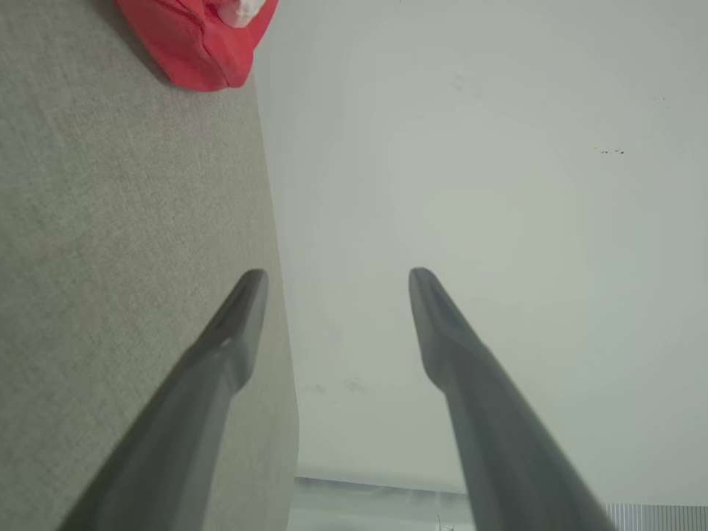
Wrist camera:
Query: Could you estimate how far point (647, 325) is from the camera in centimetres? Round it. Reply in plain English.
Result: The camera sees point (647, 325) at a depth of 74 cm.
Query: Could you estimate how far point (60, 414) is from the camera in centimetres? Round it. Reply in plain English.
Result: The camera sees point (60, 414) at a depth of 15 cm.
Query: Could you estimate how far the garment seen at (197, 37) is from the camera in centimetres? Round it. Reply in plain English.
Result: The camera sees the garment seen at (197, 37) at a depth of 15 cm.
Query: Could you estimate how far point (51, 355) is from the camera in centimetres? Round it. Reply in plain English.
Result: The camera sees point (51, 355) at a depth of 14 cm.
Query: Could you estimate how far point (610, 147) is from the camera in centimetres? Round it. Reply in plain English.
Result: The camera sees point (610, 147) at a depth of 56 cm.
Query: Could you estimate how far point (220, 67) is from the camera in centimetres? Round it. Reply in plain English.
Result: The camera sees point (220, 67) at a depth of 18 cm.
